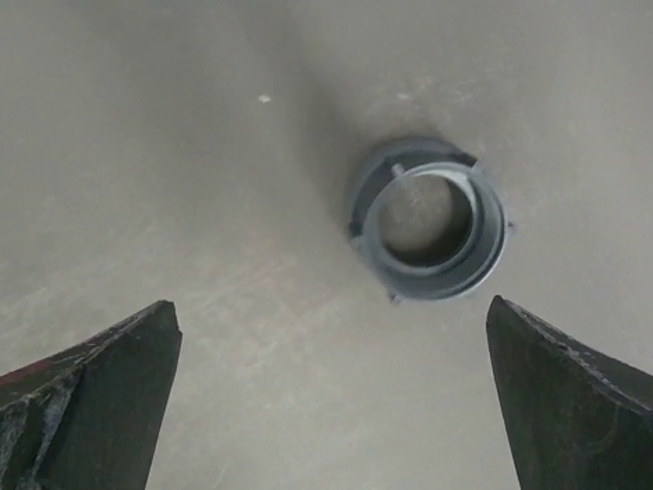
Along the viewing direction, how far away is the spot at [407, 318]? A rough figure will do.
approximately 23 cm
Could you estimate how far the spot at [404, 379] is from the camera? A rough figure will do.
approximately 24 cm
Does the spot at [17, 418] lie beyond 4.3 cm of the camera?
yes
